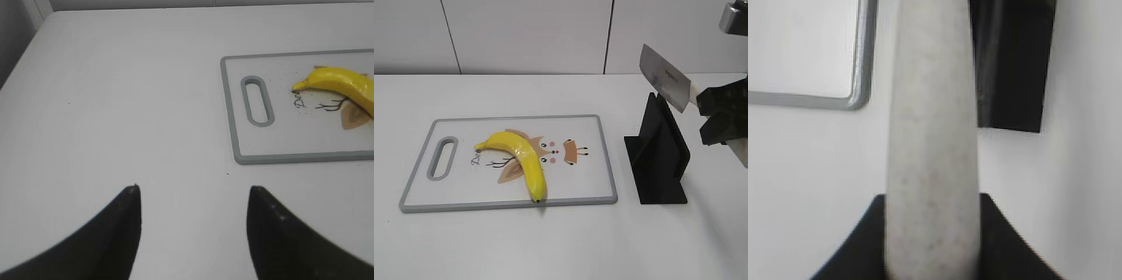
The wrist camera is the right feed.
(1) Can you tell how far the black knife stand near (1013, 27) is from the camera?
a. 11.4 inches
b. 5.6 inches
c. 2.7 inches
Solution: a
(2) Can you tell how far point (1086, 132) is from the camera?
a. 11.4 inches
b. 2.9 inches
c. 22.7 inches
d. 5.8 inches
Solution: a
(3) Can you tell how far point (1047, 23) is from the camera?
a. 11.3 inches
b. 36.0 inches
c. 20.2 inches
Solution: a
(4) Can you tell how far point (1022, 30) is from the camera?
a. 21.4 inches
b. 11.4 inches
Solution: b
